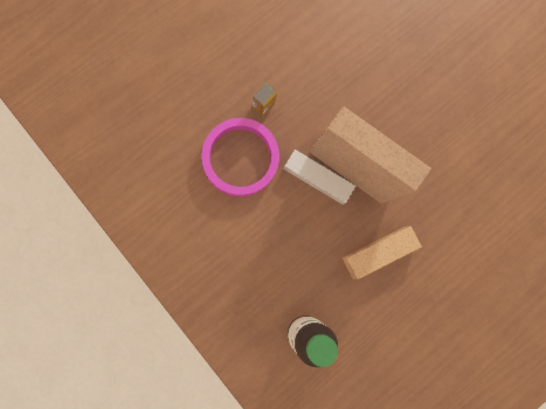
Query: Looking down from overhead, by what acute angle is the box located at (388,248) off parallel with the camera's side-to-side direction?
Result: ~26°.
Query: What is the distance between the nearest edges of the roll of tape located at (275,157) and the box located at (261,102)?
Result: ~0.5 inches.
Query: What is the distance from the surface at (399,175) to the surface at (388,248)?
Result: ~5.5 inches.
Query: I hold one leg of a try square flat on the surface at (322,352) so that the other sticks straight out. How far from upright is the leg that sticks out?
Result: ~0°.
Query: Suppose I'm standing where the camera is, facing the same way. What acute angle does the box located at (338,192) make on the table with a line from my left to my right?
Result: ~31°.
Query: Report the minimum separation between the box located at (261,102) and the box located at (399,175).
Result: ~2.8 inches.
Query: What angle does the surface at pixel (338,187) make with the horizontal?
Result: ~0°.
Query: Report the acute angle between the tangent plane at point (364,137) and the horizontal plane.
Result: ~0°.
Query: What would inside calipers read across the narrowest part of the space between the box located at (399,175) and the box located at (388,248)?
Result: ~1.5 inches.
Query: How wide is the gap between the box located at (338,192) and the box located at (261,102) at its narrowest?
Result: ~2.3 inches.
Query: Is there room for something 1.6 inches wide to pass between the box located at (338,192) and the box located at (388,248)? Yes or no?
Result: Yes.
